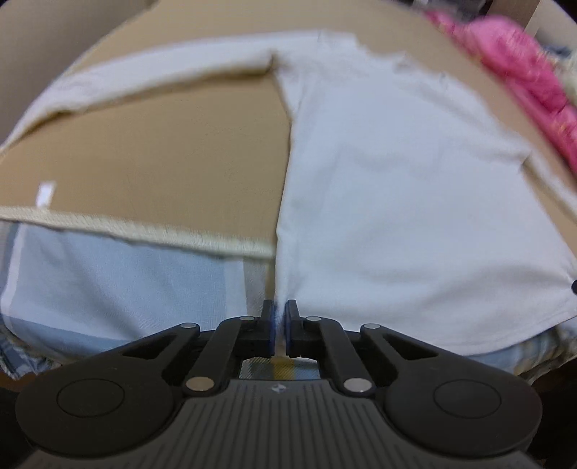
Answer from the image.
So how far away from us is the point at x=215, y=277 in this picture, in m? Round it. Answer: Around 0.17 m.
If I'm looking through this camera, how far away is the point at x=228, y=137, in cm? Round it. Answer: Around 24 cm.
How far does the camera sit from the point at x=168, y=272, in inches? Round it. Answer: Around 7 in.
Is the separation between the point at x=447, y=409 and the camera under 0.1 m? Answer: Yes.
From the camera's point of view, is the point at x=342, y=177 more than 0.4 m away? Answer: No.
